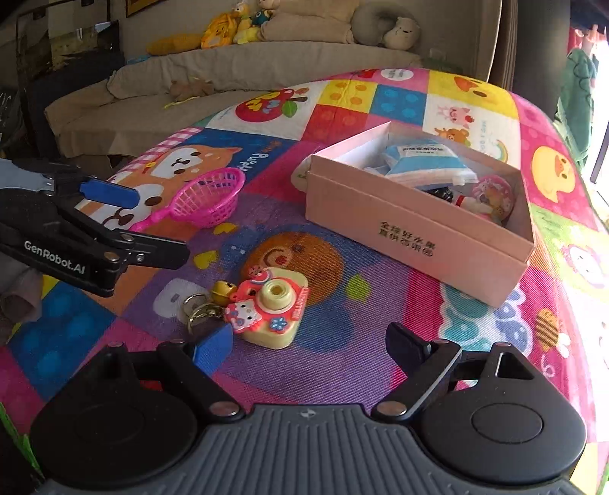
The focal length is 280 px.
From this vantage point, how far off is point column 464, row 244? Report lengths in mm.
Approx. 187 millimeters

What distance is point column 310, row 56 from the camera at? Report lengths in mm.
Approx. 1028 millimeters

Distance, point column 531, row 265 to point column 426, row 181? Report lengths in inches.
Approx. 6.0 inches

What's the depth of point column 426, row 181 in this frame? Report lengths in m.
Approx. 0.255 meters

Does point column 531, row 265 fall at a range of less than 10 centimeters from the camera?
Nope

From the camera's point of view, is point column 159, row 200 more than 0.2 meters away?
Yep

